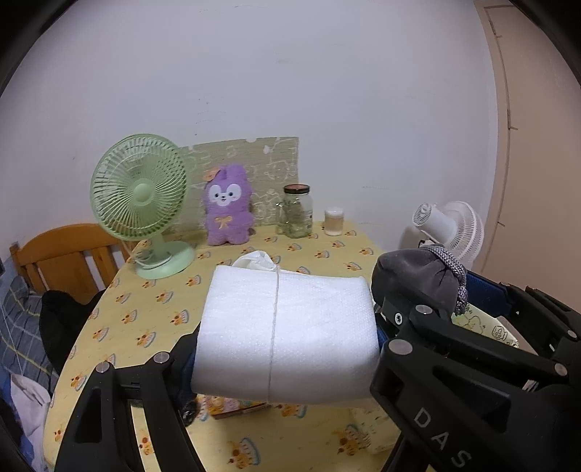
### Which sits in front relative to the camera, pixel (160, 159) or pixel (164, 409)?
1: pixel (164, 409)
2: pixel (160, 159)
1

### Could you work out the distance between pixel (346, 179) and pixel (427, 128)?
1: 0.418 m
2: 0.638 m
1

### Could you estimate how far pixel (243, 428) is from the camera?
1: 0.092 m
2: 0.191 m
2

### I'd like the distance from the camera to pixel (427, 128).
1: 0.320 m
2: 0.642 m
2

